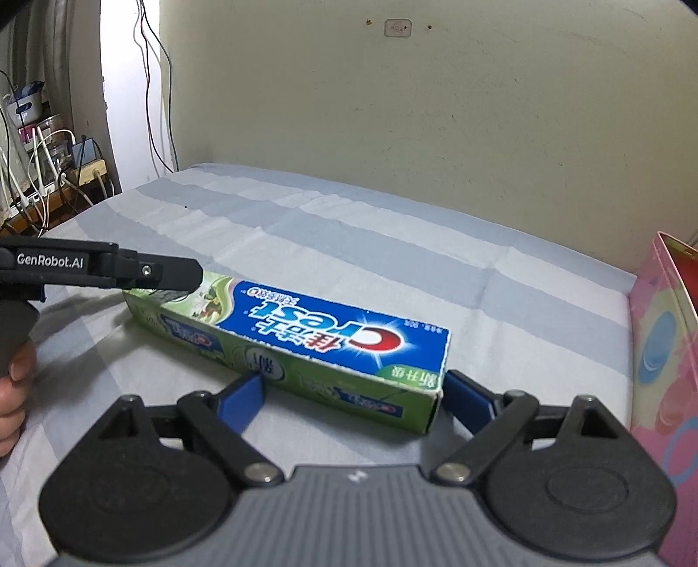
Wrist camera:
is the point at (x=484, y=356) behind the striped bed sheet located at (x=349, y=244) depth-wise nope
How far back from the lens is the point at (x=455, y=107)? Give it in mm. It's roughly 289 mm from the lens.
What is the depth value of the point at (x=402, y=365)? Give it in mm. Somewhere near 116 mm.
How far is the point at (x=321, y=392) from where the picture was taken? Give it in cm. Looks like 12.7 cm.
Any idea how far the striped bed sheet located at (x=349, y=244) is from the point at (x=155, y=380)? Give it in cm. Estimated: 17.8 cm.
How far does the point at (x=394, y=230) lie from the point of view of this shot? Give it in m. It's about 0.286 m away.
